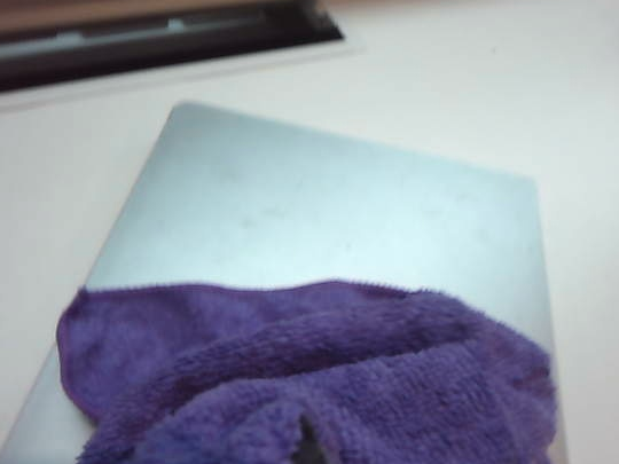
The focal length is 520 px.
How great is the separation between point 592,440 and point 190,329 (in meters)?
0.200

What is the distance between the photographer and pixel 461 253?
11.28 inches

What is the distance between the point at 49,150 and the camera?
1.055ft

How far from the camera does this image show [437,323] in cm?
16.2

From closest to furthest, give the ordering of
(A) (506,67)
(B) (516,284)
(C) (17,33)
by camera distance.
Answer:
(B) (516,284) < (C) (17,33) < (A) (506,67)

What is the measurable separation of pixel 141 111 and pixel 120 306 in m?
0.173

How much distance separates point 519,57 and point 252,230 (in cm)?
31.0

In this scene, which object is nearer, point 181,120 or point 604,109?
point 181,120

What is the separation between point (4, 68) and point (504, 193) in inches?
13.44

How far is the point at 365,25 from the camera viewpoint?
44.7cm

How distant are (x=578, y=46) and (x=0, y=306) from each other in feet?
1.614

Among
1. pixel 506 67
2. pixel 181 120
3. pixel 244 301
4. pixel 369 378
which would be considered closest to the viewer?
pixel 369 378

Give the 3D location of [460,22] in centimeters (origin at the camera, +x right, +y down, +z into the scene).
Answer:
(13.8, -19.2, 46.9)

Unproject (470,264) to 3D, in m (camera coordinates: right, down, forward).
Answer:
(0.089, 0.018, 0.283)

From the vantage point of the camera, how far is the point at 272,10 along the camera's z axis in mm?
445

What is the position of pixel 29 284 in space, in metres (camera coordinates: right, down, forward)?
(-0.138, 0.026, 0.267)

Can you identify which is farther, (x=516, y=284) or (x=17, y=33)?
(x=17, y=33)

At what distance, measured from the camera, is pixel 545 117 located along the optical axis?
400 millimetres

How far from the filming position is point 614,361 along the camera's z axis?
277 millimetres

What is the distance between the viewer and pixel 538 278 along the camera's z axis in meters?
0.282

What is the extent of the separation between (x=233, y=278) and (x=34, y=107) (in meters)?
0.189

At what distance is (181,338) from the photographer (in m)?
0.210

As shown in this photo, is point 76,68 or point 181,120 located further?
point 76,68
